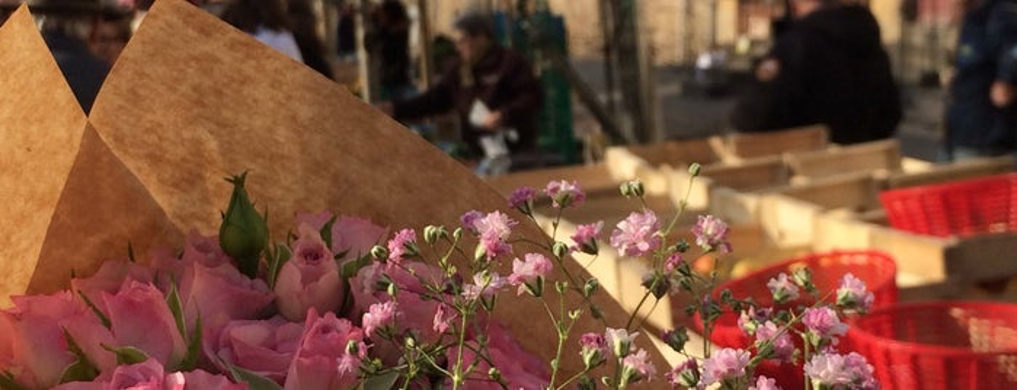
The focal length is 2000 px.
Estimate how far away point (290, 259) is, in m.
0.802
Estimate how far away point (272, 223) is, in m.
0.827
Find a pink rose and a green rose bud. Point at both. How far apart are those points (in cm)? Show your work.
Pink rose: pixel (220, 294), depth ≈ 78.9 cm
Green rose bud: pixel (243, 229), depth ≈ 80.7 cm
Difference across the image ≈ 2.6 cm
Depth difference = 80.7 - 78.9 = 1.8 cm
Total distance = sqrt(difference across the image^2 + depth difference^2) = sqrt(2.6^2 + 1.8^2) = 3.2 cm
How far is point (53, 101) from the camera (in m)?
0.786
